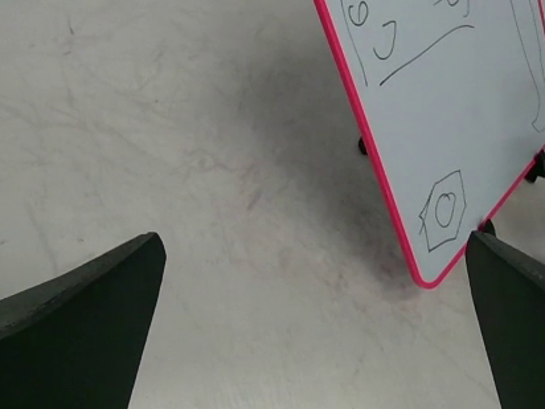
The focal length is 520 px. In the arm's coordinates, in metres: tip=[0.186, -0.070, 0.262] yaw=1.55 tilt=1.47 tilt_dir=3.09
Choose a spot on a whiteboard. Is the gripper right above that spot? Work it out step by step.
Whiteboard: pixel (429, 7)
Where the gripper would land: (187, 402)
Error right in the picture ≈ 0.138 m
Error up in the picture ≈ 0.296 m
Picture right, in the arm's axes = (cos(yaw), sin(yaw)) = (cos(1.55), sin(1.55)) = (0.021, 1.000)
Picture up, in the arm's axes = (-sin(yaw), cos(yaw)) = (-1.000, 0.021)
Move = error right · picture right + error up · picture up = 0.138 · (0.021, 1.000) + 0.296 · (-1.000, 0.021) = (-0.293, 0.144) m
Goal = tip + move = (0.186, -0.070) + (-0.293, 0.144) = (-0.107, 0.074) m
Distance to move = √((-0.293)² + 0.144²) = 0.326 m
Lined up (within 0.02 m)? 0.326 ≥ 0.02, so no
